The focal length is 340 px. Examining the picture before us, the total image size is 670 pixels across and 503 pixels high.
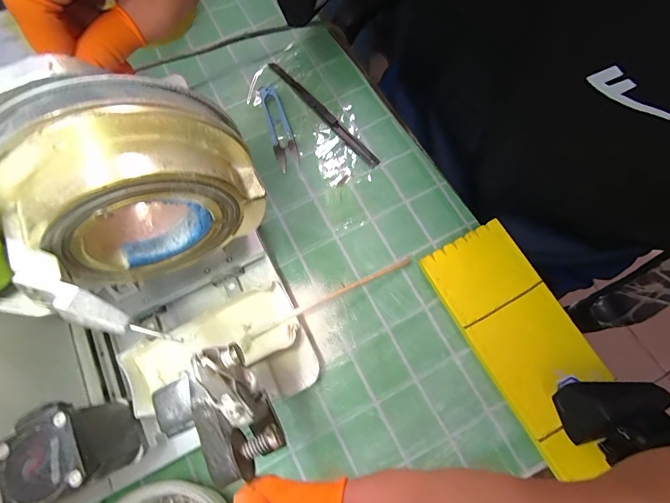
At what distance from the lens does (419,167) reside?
34.6 cm

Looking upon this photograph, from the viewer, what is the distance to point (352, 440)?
0.271m

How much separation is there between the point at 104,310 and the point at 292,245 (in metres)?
0.193

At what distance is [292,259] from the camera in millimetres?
322

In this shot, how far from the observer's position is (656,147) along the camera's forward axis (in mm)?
361

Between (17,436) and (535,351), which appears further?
(535,351)

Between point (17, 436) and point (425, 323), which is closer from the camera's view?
point (17, 436)

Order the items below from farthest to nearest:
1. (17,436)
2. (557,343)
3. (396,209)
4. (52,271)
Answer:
(396,209) > (557,343) > (17,436) > (52,271)

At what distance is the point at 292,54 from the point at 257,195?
28.7 centimetres

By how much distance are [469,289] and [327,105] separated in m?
0.241

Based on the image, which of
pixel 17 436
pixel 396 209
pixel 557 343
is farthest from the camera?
pixel 396 209

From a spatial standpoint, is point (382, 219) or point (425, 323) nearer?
point (425, 323)

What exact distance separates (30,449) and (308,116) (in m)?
0.341

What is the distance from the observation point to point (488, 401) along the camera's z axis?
0.277m

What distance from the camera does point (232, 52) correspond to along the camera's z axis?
0.386m

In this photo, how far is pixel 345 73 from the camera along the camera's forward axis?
386 millimetres

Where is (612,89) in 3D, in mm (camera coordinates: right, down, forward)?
(152, -89, 186)

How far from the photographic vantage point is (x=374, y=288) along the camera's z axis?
310 mm

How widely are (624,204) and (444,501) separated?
1.269 feet

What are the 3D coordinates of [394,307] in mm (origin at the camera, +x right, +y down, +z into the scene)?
(53, 49, 304)

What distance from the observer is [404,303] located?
30.5 centimetres

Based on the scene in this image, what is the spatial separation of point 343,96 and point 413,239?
0.594 feet

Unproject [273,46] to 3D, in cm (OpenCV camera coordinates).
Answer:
(-7.1, -23.6, 39.3)
